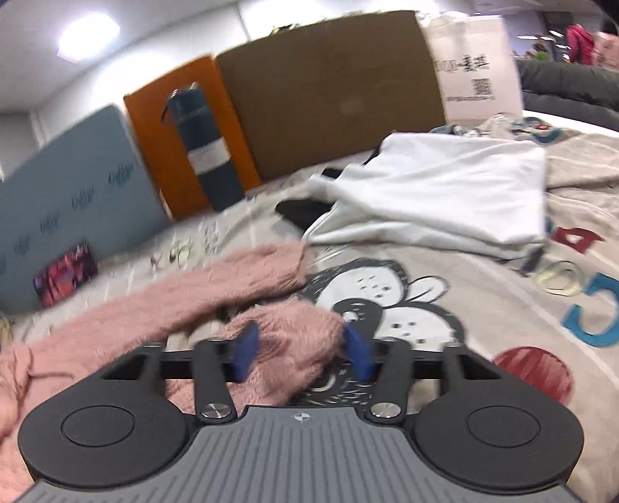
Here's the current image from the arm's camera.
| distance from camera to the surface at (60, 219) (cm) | 40 |
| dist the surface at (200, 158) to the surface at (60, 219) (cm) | 30 |
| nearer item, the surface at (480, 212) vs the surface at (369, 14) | surface at (480, 212) |
